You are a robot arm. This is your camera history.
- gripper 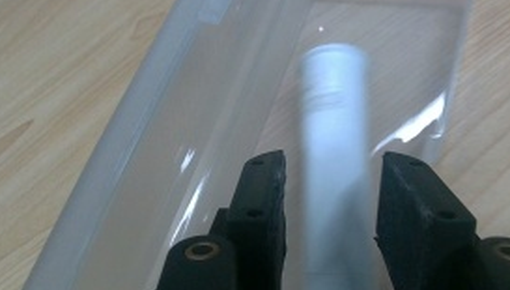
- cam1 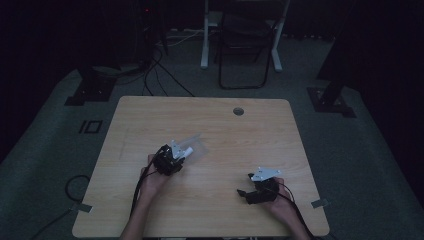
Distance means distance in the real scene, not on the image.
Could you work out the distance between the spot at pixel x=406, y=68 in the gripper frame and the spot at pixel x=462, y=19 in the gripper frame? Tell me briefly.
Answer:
3.2 centimeters
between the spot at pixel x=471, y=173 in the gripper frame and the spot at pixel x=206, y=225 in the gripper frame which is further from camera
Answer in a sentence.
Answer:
The farther one is the spot at pixel x=206, y=225 in the gripper frame.
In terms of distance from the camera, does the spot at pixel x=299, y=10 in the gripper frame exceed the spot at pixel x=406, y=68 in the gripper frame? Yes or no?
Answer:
yes
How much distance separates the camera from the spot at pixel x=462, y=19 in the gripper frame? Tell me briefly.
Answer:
Approximately 16.0 centimeters.
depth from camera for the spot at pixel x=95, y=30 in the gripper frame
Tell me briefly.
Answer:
Around 22.9 centimeters.
